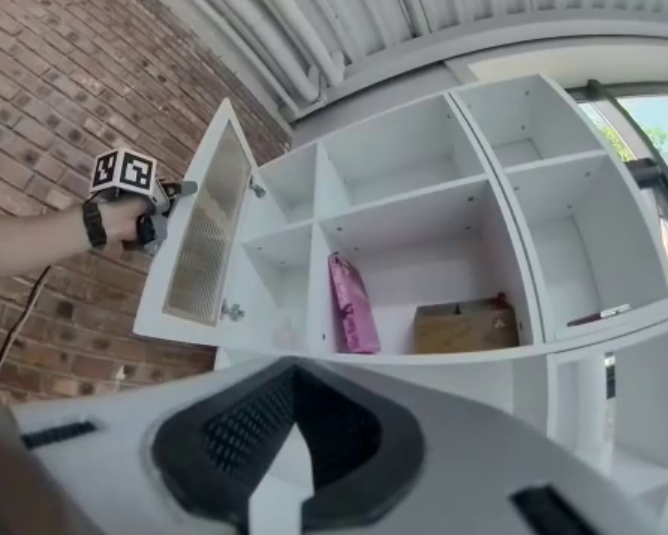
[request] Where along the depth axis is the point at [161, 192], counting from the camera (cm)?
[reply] 28.9 centimetres.
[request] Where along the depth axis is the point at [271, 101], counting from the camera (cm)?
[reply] 115.5 centimetres.
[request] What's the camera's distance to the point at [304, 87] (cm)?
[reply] 95.1 centimetres.
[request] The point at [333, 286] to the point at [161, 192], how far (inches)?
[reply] 16.8 inches.
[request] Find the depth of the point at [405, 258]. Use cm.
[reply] 64.6 centimetres.
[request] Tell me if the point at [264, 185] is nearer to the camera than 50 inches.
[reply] Yes.
